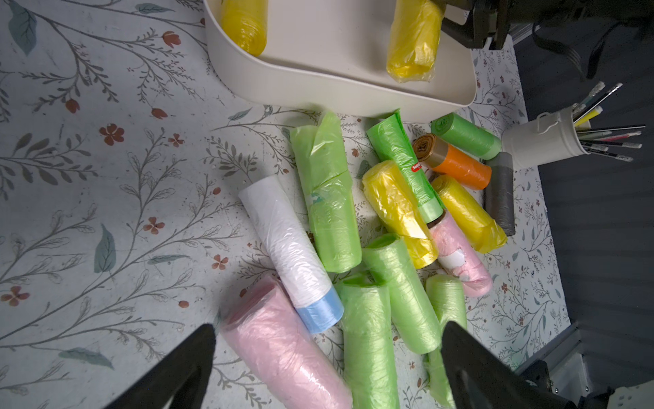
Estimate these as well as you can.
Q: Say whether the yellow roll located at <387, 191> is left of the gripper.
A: no
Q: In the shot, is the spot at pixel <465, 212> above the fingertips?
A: yes
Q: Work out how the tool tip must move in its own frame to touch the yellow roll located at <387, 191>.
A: 73 millimeters right, 23 millimeters down, 191 millimeters forward
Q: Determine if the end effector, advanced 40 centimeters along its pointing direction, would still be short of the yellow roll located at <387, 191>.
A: no
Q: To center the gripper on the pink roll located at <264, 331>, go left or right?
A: left
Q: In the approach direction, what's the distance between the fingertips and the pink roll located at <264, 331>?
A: around 61 millimeters
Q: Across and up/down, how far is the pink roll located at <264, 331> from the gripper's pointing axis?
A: 51 millimeters left, 84 millimeters down
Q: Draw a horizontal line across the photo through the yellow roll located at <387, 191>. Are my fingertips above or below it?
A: below
